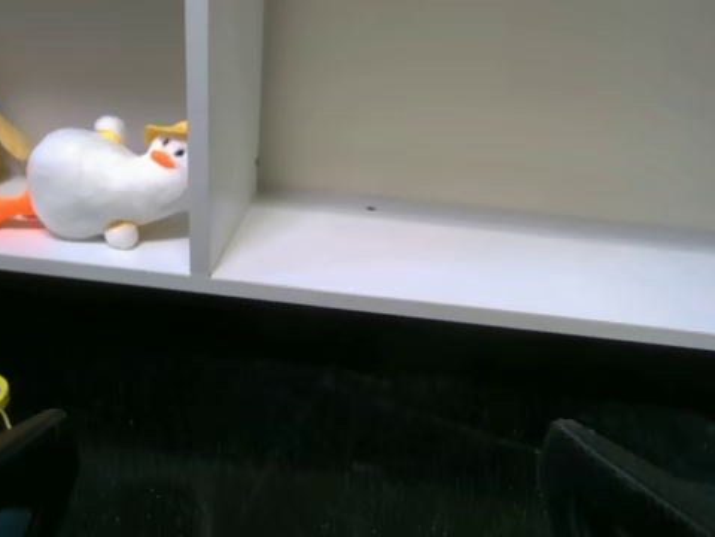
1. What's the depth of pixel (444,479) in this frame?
29.2 cm
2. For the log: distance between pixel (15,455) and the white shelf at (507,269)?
35.0 cm
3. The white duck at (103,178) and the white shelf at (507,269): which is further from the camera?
the white shelf
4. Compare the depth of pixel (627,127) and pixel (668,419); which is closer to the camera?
pixel (668,419)
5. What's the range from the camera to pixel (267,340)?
38.0 cm
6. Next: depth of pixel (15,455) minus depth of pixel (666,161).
-41.6 cm
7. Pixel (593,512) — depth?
8.4 cm
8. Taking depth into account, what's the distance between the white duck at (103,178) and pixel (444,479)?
27.9 cm
